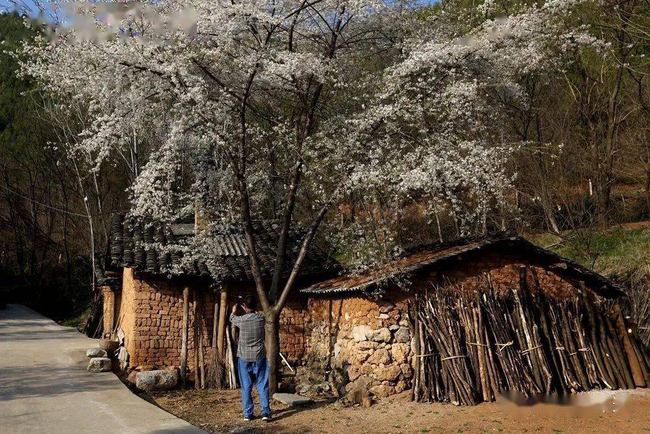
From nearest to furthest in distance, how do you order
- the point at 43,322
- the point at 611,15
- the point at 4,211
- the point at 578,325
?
1. the point at 578,325
2. the point at 611,15
3. the point at 43,322
4. the point at 4,211

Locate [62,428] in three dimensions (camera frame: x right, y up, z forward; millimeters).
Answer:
(-3425, -2759, 7648)

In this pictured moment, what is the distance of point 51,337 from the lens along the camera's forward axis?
1828 centimetres

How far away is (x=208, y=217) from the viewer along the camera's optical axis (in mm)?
12836

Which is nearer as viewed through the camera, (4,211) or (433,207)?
(433,207)

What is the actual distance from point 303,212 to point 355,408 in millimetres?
9246

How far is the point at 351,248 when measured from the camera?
1204cm

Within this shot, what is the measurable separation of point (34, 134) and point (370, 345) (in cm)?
3101

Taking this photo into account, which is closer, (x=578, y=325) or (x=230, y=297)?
(x=578, y=325)

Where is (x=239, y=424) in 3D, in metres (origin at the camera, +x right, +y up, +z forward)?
(-1.33, -3.22, 9.09)

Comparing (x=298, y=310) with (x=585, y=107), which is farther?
(x=585, y=107)

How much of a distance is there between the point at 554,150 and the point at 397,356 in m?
10.9

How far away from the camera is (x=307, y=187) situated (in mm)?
13203

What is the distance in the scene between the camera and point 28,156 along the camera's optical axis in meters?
35.1

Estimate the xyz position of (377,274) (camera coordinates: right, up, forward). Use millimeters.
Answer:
(963, -1039, 10641)

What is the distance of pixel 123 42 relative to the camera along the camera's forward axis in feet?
34.0

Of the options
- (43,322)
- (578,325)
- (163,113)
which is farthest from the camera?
(43,322)

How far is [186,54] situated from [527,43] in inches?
255

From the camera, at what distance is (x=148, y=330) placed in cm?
1228

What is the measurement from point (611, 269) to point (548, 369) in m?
7.18

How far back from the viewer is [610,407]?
28.4 ft

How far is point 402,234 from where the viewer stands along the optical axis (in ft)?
65.7

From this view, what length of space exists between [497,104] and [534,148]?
53.8 inches
